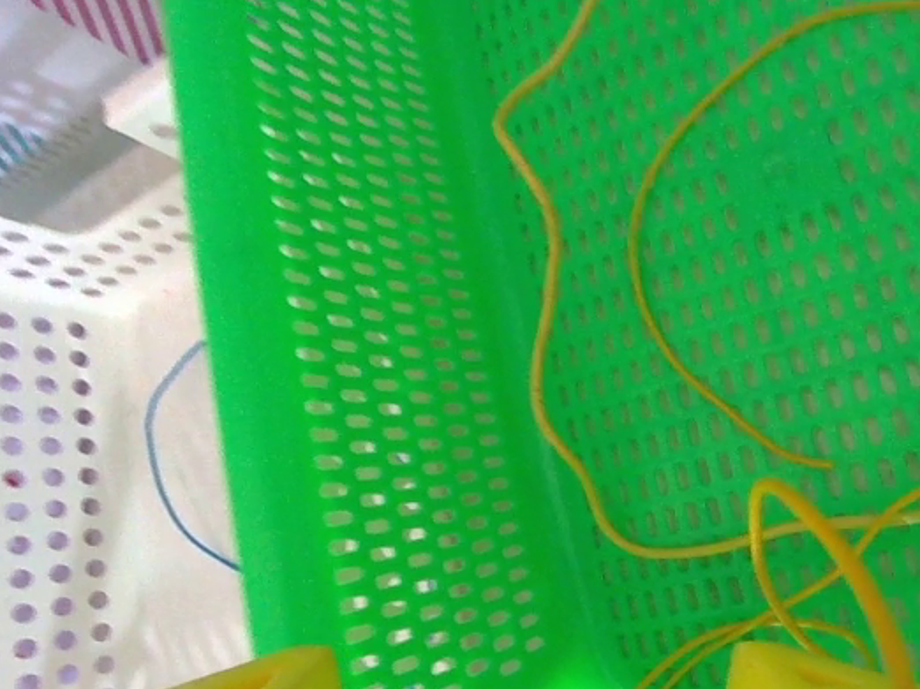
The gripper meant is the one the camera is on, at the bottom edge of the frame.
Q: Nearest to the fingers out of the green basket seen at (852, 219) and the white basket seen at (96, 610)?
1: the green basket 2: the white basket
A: 1: the green basket
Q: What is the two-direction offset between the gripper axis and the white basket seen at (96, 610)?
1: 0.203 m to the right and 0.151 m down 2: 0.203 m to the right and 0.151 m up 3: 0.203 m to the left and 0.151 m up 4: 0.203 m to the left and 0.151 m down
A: 4: 0.203 m to the left and 0.151 m down
